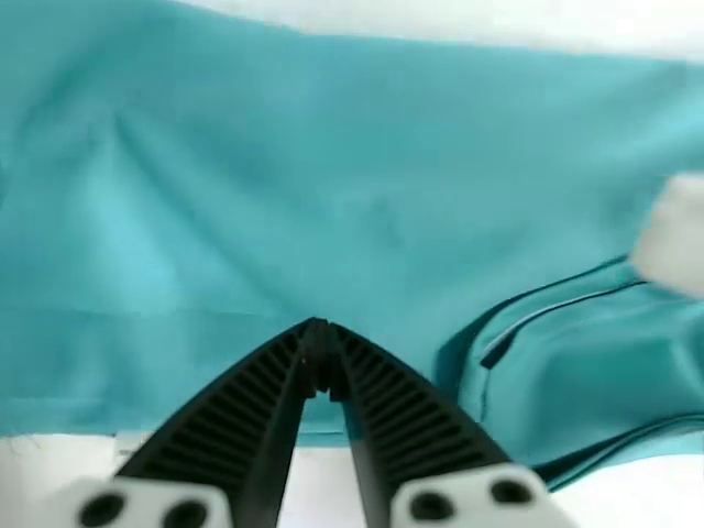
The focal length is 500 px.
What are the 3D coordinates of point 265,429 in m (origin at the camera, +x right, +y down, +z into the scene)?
(-0.016, 0.031, 0.094)

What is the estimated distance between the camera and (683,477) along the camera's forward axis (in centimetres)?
21.7

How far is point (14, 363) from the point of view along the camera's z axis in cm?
18.3

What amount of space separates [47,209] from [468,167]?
0.448 ft

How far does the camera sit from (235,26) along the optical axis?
0.465 feet

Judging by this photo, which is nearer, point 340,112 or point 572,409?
point 340,112

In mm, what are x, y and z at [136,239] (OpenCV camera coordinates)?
(-73, -8, 168)

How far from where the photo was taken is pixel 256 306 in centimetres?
18.0

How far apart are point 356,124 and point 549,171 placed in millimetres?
64

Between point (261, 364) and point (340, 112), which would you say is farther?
point (340, 112)

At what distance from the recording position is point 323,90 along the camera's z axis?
0.151m

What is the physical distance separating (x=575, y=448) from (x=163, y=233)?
0.179m

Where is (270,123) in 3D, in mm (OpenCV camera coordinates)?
(-25, -43, 154)

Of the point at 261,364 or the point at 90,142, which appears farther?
the point at 90,142

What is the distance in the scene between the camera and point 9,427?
19.7 cm

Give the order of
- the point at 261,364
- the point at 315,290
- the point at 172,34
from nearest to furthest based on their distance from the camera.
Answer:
1. the point at 261,364
2. the point at 172,34
3. the point at 315,290

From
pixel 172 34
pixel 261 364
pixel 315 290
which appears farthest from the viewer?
pixel 315 290

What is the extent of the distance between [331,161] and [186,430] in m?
0.097

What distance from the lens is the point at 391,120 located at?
155 millimetres

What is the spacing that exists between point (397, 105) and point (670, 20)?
3.18 inches

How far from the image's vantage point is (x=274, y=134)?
0.510ft

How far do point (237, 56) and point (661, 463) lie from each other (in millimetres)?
231

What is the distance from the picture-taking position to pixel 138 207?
164mm
